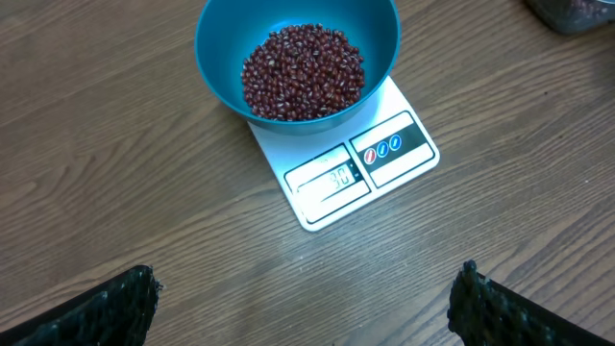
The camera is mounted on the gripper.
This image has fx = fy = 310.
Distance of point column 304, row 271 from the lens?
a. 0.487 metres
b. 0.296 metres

b. 0.296 metres

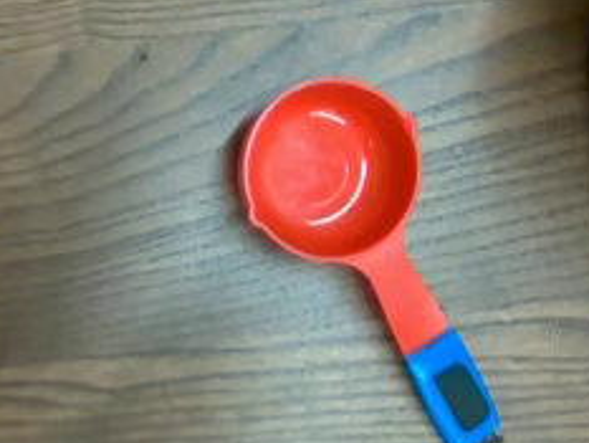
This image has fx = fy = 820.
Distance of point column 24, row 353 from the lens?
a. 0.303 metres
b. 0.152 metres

a. 0.303 metres

